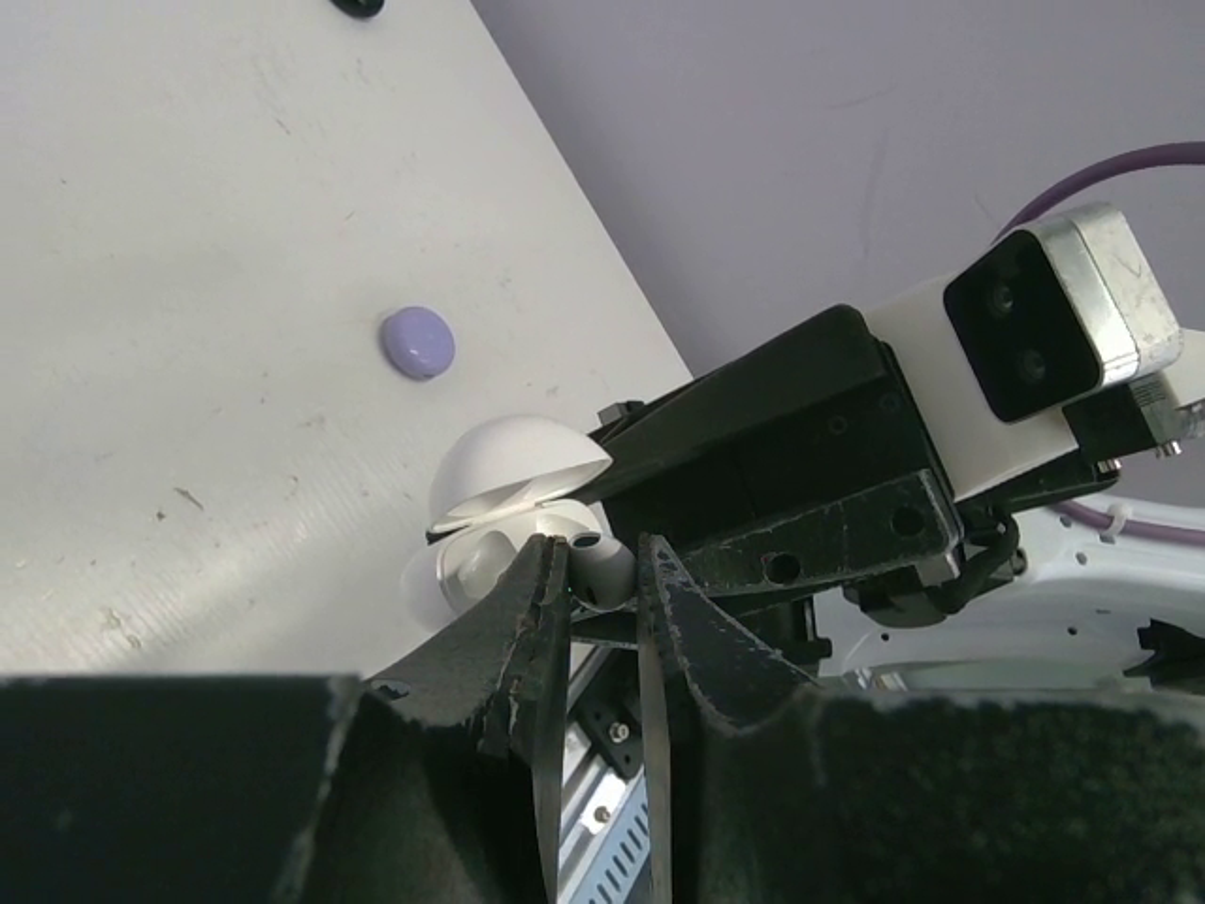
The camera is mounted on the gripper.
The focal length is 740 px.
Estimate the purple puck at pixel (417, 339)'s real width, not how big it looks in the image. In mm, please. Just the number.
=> 46
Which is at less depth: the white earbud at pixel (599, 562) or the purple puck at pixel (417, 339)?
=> white earbud
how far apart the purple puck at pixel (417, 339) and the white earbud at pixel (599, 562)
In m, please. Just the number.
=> 0.374
